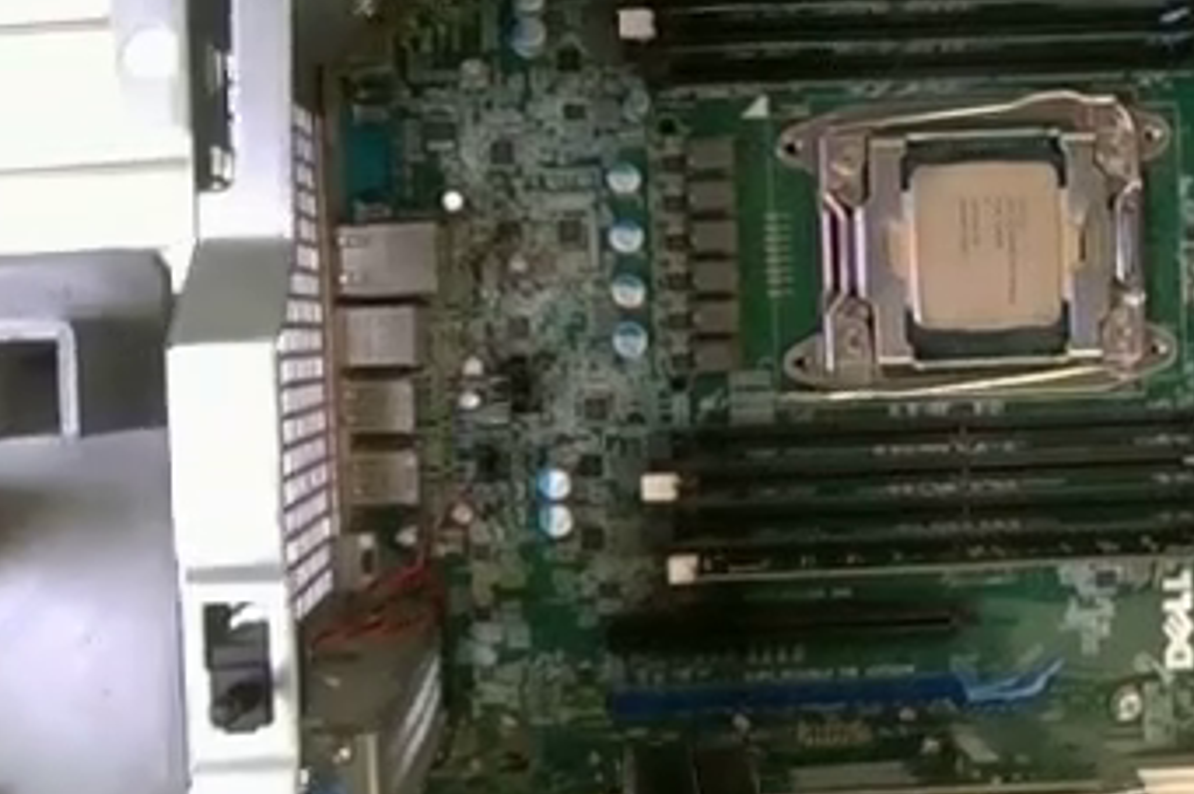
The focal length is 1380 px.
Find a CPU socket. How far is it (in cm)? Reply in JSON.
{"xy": [985, 225], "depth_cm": 35.0}
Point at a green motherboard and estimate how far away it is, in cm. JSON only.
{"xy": [954, 383], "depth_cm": 35.4}
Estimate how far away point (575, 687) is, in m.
0.360
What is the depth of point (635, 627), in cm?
35.8
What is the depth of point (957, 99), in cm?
35.5
